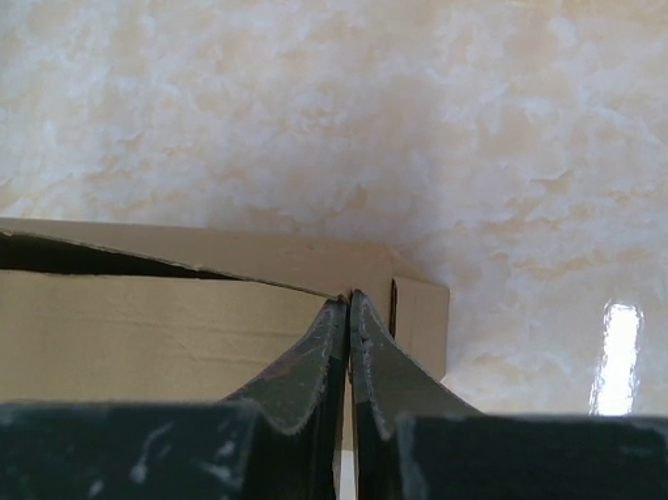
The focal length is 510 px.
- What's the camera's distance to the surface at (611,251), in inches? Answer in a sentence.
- Seen from the camera, the surface at (611,251) lies at a depth of 12.8 in.
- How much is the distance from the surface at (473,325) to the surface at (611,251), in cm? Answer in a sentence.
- The direct distance between the surface at (473,325) and the surface at (611,251) works out to 10.2 cm.
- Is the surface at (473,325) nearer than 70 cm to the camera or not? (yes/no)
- Yes
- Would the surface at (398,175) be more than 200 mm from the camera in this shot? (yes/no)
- Yes
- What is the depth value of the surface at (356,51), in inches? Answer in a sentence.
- The z-distance from the camera to the surface at (356,51) is 15.5 in.
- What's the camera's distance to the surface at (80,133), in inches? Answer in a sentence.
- In camera coordinates, the surface at (80,133) has a depth of 18.6 in.
